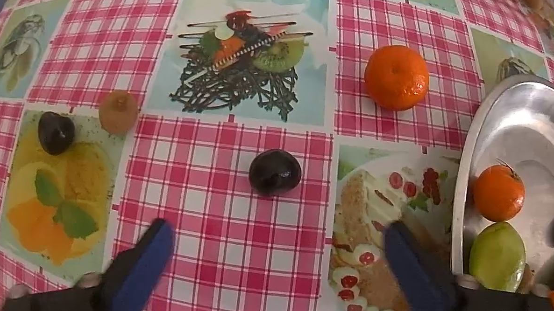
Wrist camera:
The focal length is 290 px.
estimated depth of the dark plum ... 14 centimeters
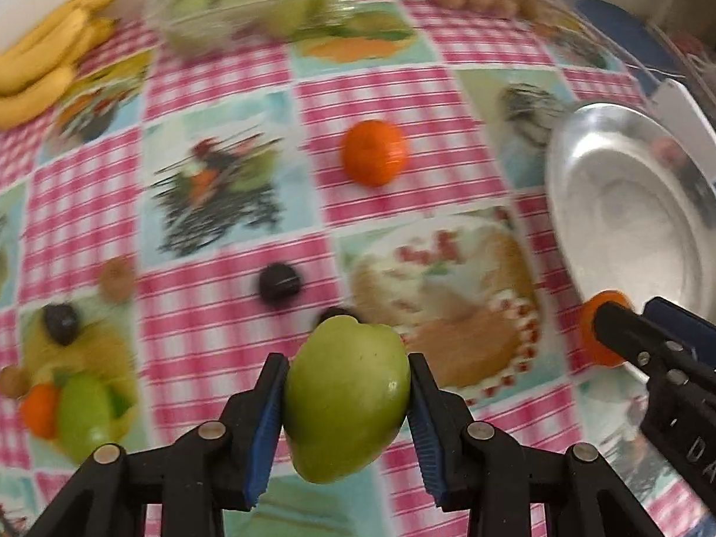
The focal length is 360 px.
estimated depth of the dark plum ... 18 centimeters
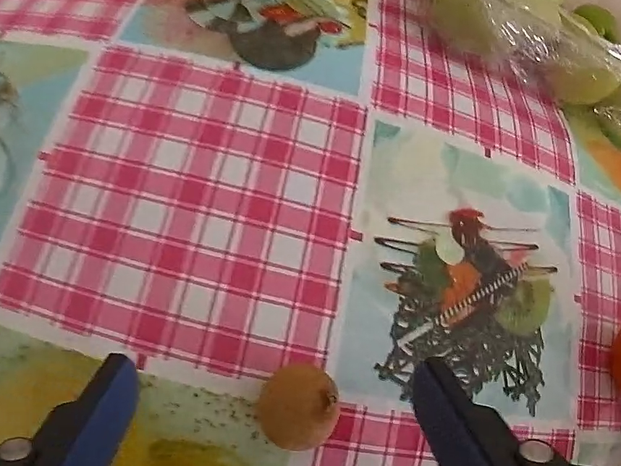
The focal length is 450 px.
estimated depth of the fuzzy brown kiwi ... 12 centimeters
